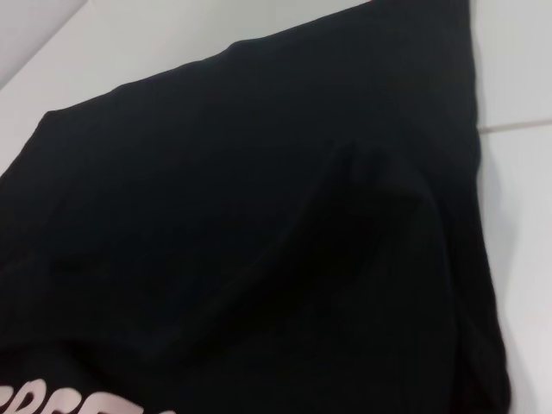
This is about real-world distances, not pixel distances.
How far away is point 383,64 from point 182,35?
1.195ft

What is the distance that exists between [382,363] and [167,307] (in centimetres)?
14.6

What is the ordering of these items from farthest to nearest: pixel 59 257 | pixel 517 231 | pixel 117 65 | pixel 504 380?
pixel 117 65 > pixel 59 257 > pixel 517 231 > pixel 504 380

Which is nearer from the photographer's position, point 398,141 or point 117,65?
point 398,141

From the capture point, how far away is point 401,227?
29.9 centimetres

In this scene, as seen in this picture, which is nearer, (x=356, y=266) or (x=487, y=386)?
(x=487, y=386)

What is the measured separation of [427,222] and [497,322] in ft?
0.222

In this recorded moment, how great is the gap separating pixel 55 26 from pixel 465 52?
2.798 ft

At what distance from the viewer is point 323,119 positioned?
1.299 ft

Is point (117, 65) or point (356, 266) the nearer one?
point (356, 266)

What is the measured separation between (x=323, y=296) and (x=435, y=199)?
3.36 inches

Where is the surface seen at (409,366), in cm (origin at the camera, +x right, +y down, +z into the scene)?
(6.0, 7.4, 24.6)

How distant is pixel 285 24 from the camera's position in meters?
0.571

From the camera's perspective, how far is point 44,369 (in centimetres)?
33.7

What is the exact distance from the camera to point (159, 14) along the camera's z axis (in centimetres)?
79.4

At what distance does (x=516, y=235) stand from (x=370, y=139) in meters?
0.124

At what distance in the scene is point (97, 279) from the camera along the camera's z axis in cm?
38.2

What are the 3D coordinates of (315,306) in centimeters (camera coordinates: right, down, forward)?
(1.9, 5.5, 29.2)

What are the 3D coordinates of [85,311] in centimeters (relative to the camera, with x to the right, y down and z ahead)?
(-13.5, 7.1, 36.3)

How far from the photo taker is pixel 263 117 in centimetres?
42.7

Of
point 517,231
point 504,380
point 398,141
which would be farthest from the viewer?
point 398,141

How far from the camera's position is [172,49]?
66.7 cm

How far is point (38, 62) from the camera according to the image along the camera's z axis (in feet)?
2.945
